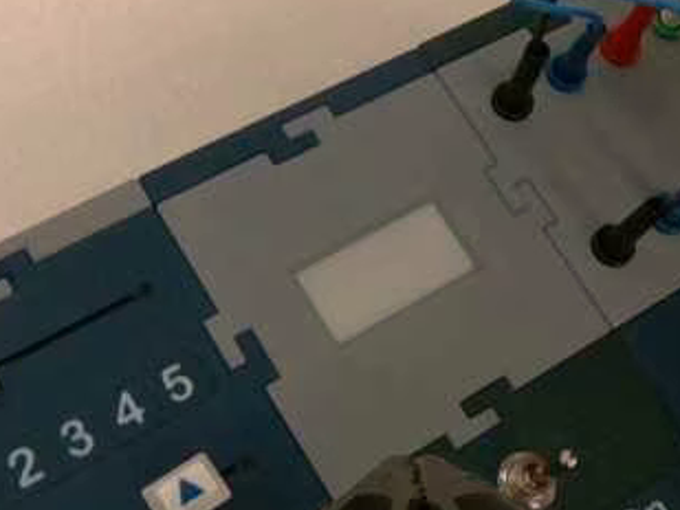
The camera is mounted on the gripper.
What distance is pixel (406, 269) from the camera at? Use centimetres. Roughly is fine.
29 cm.
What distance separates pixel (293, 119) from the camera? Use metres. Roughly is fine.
0.30 m.
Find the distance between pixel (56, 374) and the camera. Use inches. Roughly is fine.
10 in.
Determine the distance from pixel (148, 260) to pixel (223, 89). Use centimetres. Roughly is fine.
14 cm.
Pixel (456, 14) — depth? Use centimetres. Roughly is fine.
43 cm.
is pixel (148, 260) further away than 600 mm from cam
No.
